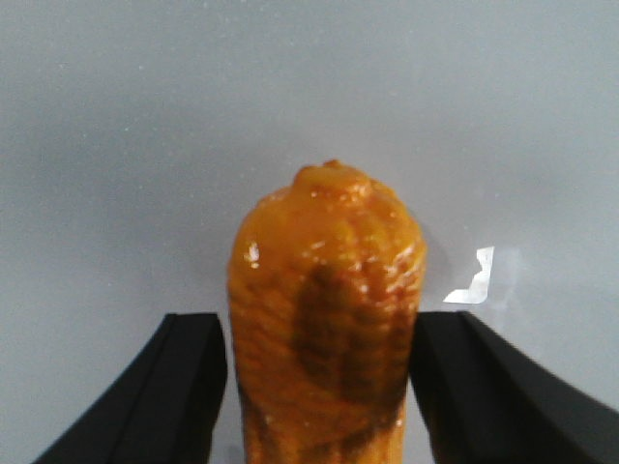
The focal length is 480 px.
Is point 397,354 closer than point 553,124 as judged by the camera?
Yes

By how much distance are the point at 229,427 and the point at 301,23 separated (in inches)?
5.05

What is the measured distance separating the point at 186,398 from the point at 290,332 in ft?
0.074

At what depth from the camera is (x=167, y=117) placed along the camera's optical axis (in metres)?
0.132

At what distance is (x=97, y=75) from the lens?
0.130 m

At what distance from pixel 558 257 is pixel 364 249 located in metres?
0.075

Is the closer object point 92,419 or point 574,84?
point 92,419

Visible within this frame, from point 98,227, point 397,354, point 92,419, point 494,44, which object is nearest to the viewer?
point 92,419

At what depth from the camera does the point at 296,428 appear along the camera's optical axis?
0.101 meters

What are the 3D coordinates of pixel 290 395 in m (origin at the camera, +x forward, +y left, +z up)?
(0.099, 0.003, -0.036)

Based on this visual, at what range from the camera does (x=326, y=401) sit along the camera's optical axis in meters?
0.098

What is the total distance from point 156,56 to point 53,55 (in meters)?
0.028

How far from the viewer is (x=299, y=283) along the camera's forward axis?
0.089m

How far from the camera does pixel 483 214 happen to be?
0.434 feet

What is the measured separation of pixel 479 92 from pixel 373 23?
32 millimetres

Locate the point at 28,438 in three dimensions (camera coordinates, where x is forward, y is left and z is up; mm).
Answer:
(170, 99, -77)

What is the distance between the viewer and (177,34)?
0.410ft

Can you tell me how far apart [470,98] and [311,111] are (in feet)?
0.135

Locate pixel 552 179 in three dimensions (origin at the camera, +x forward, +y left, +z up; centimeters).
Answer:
(12.8, -6.6, 1.1)

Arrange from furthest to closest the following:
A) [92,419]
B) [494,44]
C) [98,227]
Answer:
[98,227]
[494,44]
[92,419]

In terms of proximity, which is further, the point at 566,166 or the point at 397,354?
the point at 566,166

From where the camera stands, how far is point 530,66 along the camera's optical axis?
0.120 m

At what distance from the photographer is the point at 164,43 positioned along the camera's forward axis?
12.6cm
